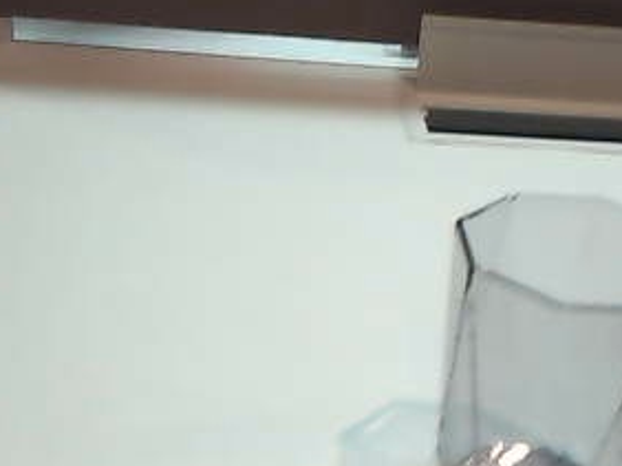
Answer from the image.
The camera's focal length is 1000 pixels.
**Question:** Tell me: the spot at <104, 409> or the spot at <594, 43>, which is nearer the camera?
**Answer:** spot at <104, 409>

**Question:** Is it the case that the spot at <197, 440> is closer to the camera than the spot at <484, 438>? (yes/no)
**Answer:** no

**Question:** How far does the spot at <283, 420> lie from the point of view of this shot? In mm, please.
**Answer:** 384

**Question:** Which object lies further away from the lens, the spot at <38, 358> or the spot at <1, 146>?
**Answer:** spot at <1, 146>

